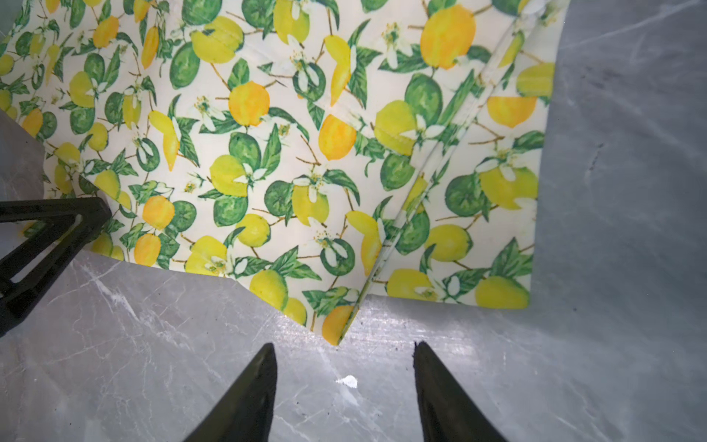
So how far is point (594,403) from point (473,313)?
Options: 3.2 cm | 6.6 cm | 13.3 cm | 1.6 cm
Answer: 6.6 cm
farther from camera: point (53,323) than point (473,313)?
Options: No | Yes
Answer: Yes
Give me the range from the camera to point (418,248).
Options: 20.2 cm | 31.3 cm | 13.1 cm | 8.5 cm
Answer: 13.1 cm
